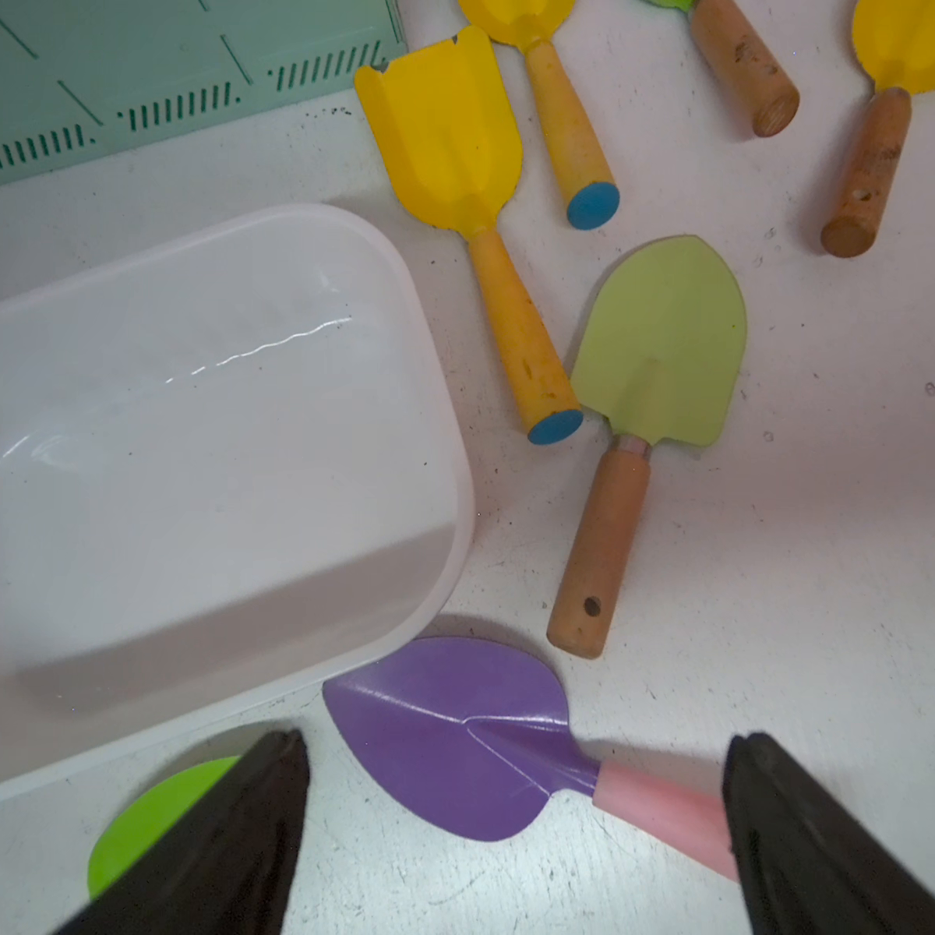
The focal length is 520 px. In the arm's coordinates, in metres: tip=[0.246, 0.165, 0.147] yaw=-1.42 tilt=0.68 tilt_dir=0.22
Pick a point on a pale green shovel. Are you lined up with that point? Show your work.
Pale green shovel: pixel (662, 347)
Where the gripper would land, going straight down: (547, 664)
Gap right in the picture ≈ 0.055 m
Gap up in the picture ≈ 0.136 m
Picture right, in the arm's axes = (cos(yaw), sin(yaw)) = (cos(-1.42), sin(-1.42)) = (0.150, -0.989)
Picture up, in the arm's axes = (-sin(yaw), cos(yaw)) = (0.989, 0.150)
Move = gap right * picture right + gap up * picture up = 0.055 * (0.150, -0.989) + 0.136 * (0.989, 0.150) = (0.143, -0.034) m
New position = tip + move = (0.246, 0.165) + (0.143, -0.034) = (0.389, 0.131) m
Length of the move = sqrt(0.143^2 + (-0.034)^2) = 0.147 m
Lined up (within 0.02 m)? 0.147 >= 0.02, so no
